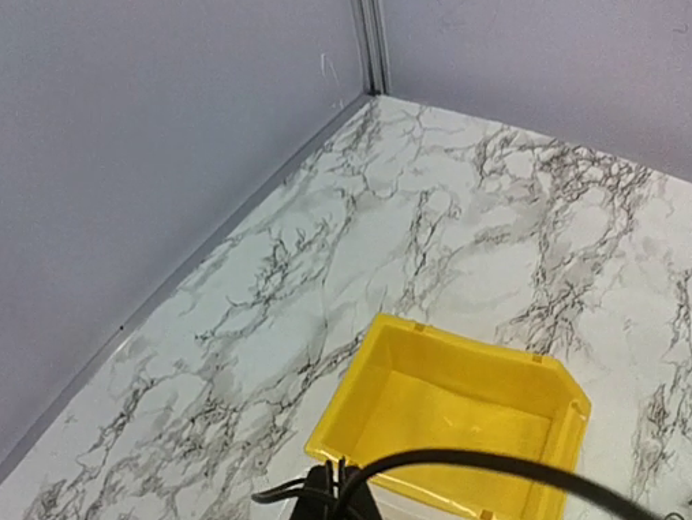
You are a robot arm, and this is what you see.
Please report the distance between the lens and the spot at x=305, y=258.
19.5 inches

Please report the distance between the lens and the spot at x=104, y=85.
14.5 inches

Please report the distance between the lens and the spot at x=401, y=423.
14.1 inches

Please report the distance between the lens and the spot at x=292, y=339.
17.0 inches

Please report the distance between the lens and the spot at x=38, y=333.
15.4 inches

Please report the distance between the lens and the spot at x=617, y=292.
15.7 inches

